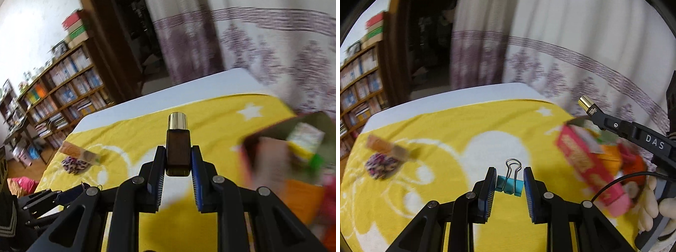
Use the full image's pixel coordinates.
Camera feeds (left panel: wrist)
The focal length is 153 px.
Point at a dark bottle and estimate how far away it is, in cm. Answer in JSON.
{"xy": [177, 150], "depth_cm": 11.4}
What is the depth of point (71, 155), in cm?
30.4
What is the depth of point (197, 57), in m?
0.665
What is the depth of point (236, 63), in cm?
62.1
